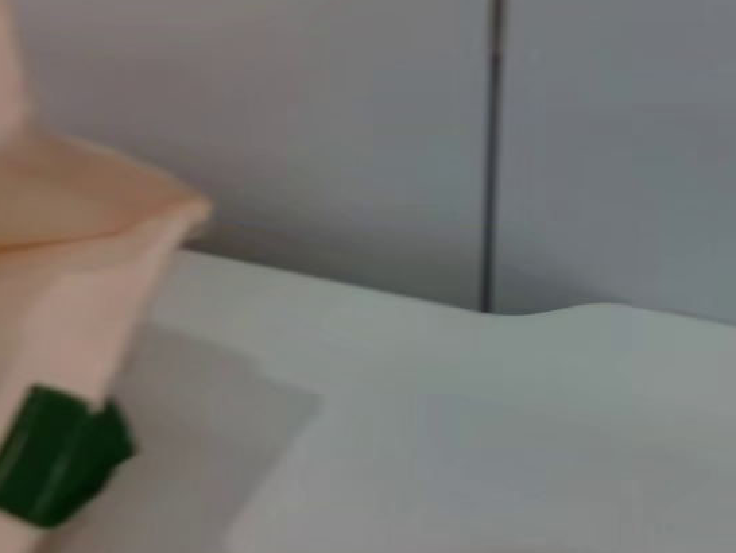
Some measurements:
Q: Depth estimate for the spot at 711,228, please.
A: It's 13.9 inches away.
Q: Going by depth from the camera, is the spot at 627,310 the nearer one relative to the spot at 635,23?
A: No.
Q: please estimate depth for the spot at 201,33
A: 15.0 inches or so.
